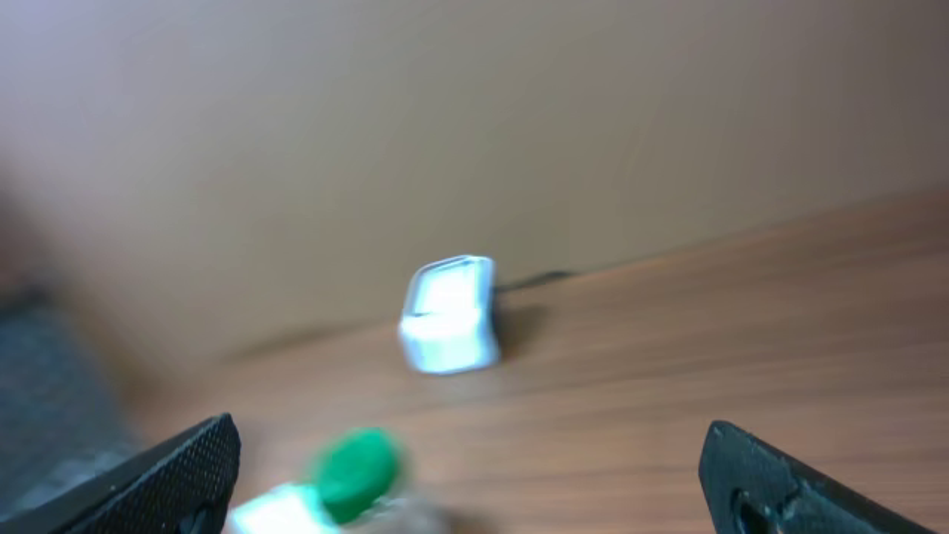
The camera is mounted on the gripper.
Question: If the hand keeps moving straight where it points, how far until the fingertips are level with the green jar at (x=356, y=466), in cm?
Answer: 16 cm

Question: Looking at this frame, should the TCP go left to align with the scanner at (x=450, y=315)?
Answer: yep

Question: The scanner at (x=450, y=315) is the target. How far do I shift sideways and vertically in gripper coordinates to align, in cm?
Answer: left: 2 cm, down: 20 cm

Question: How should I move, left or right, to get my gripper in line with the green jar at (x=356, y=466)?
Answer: left

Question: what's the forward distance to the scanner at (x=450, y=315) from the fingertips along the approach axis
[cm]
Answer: 39 cm

